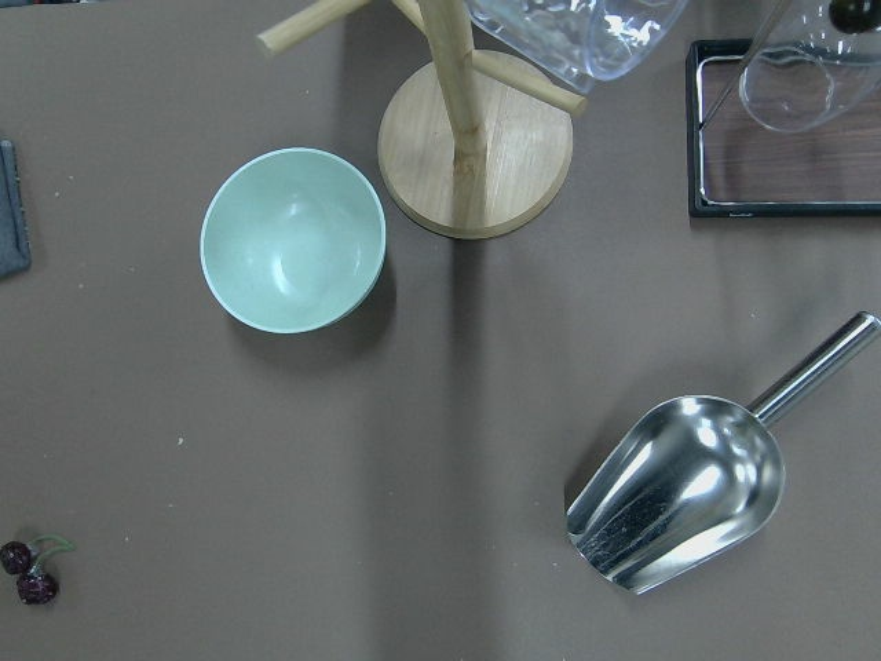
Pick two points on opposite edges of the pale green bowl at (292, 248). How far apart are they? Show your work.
Physical size ≈ 13.2 cm
Opposite edges: (201, 240), (384, 240)
Apparent size = 384 - 201 = 183 px
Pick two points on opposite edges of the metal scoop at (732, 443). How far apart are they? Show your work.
Physical size ≈ 8.1 cm
Opposite edges: (706, 397), (772, 514)
Apparent size = √((772 - 706)² + (514 - 397)²) = 134 px
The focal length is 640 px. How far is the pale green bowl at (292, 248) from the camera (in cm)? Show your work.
Depth = focal length · physical size / apparent size = 640 · 13.2 / 183 = 46.2 cm
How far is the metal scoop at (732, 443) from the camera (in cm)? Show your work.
Depth = focal length · physical size / apparent size = 640 · 8.1 / 134 = 38.7 cm
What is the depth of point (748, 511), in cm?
40.7
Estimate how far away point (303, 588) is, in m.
0.466
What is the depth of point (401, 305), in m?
0.488
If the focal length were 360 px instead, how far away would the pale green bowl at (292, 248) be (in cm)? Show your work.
Depth = focal length · physical size / apparent size = 360 · 13.2 / 183 = 26.0 cm
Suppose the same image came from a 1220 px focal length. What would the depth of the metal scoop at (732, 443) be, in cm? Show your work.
Depth = focal length · physical size / apparent size = 1220 · 8.1 / 134 = 73.7 cm
